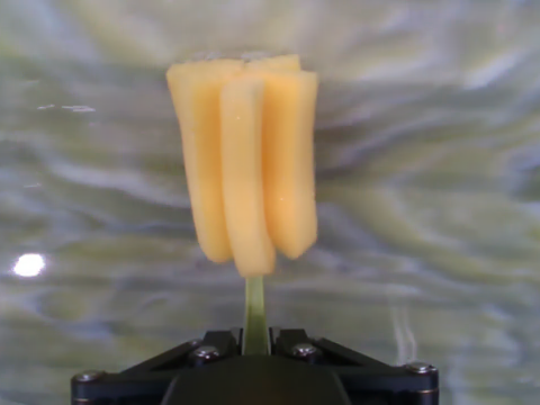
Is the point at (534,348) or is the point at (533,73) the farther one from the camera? That would be the point at (534,348).
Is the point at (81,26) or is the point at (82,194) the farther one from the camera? That would be the point at (82,194).
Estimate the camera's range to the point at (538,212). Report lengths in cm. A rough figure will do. The point at (538,212) sits about 23 centimetres away.
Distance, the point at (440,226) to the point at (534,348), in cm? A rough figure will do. Just about 12 centimetres.
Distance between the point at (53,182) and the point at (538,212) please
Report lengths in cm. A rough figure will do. Close to 22 centimetres.
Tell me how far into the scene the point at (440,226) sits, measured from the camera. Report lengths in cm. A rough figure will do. Estimated at 24 centimetres.
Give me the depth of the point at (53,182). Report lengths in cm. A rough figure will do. Close to 22 centimetres.
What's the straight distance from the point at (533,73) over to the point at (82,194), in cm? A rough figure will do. Best guess: 19 centimetres.
